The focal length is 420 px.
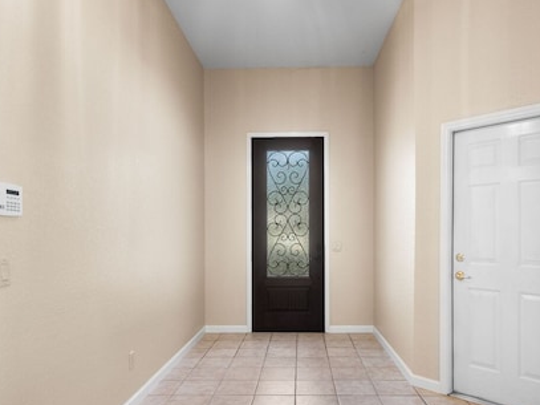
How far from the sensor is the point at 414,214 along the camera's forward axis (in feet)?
10.8

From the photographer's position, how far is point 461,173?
10.1 ft

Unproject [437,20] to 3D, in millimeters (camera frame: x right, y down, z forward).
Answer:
(1273, -1368, 3220)

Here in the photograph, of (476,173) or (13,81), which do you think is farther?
(476,173)

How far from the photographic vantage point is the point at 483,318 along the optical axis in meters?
2.87

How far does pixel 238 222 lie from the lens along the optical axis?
5.13 meters

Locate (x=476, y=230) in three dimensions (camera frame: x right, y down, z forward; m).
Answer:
(1.49, 0.20, 2.94)

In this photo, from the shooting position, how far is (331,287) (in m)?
4.99

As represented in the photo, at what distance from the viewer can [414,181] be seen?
331 cm

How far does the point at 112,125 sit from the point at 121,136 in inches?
5.5

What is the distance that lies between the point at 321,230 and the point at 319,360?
5.36 feet

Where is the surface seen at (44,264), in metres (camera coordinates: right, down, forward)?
(-1.02, 0.29, 2.00)

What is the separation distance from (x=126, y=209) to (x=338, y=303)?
2.96 meters

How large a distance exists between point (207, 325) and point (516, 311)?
11.4 feet

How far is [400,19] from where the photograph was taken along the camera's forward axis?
3848 millimetres

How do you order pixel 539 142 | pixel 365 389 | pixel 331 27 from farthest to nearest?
1. pixel 331 27
2. pixel 365 389
3. pixel 539 142

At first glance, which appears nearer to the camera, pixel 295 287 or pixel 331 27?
pixel 331 27

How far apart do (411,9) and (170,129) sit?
7.50ft

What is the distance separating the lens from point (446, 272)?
3060 millimetres

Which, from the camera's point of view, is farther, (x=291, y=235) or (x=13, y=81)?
(x=291, y=235)

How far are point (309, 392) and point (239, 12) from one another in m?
3.32

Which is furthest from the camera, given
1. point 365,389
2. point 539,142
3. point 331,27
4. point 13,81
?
point 331,27

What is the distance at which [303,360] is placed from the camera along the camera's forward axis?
394 centimetres
